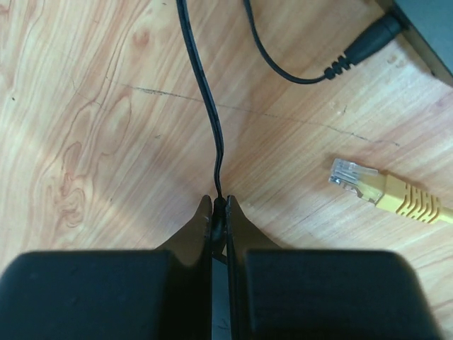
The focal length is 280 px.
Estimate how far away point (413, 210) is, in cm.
10.7
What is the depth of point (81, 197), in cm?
19.1
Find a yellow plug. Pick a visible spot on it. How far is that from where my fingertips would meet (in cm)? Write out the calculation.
Where the fingertips would meet: at (221, 206), depth: about 14.9 cm
Yellow plug: at (389, 193), depth: about 10.8 cm
Forward = object depth - fingertip depth = 10.8 - 14.9 = -4.1 cm
Right of the fingertips: about 6.7 cm
Down from the fingertips: about -1.1 cm
Straight-line distance = sqrt(forward^2 + right^2 + down^2) = sqrt((-4.1)^2 + 6.7^2 + (-1.1)^2) = 7.9 cm
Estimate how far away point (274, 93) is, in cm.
11.9
